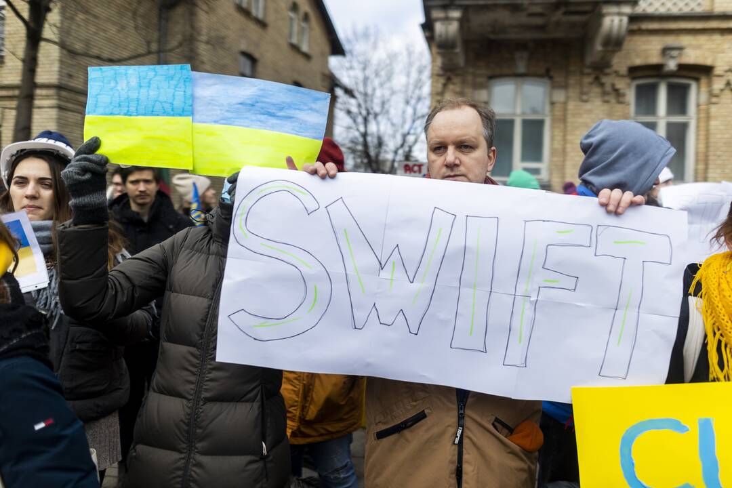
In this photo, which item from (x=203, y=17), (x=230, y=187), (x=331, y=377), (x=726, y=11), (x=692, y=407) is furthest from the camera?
(x=203, y=17)

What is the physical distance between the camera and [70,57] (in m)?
10.9

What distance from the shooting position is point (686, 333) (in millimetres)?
1575

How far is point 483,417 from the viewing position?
1.66 m

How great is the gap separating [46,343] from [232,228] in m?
0.60

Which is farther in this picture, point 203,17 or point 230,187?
point 203,17

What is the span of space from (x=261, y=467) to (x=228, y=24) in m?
15.5

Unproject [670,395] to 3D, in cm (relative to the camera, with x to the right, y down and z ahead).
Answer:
(77, 38, 152)

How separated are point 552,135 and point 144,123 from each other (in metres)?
10.5

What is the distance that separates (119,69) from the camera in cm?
172

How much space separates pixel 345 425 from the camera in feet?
9.00

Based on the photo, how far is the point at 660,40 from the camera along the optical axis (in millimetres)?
10703

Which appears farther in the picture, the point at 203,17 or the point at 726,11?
the point at 203,17

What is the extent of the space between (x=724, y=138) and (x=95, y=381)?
11337 mm

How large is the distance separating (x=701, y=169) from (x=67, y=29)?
38.1ft

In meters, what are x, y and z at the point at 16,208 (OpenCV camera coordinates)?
(-1.29, -0.13, 2.21)

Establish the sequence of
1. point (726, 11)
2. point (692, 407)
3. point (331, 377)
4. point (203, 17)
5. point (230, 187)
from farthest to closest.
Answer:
point (203, 17) > point (726, 11) > point (331, 377) > point (230, 187) > point (692, 407)

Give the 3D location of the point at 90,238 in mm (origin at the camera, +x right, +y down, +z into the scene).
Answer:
(-734, -15, 1595)

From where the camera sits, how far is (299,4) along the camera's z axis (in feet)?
68.1

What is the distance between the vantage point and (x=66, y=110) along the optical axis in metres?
10.8

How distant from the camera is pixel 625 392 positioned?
1558mm

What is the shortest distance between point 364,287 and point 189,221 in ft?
9.31
